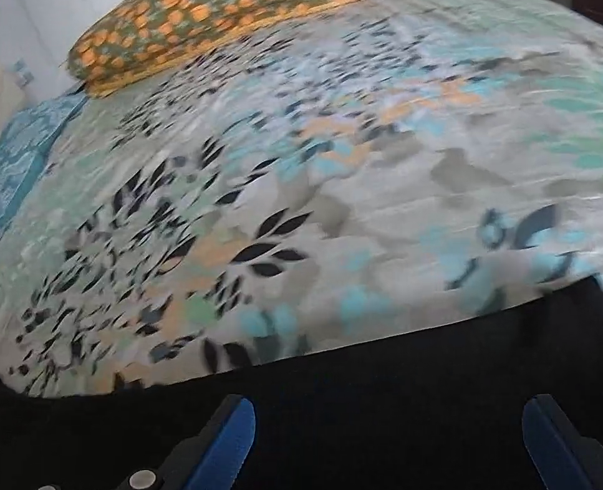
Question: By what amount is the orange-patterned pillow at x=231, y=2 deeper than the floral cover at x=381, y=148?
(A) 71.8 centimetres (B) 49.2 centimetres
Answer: (B)

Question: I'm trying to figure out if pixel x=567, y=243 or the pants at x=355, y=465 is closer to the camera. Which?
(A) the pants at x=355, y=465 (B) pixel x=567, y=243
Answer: (A)

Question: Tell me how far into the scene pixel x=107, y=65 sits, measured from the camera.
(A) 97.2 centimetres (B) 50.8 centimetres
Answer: (A)

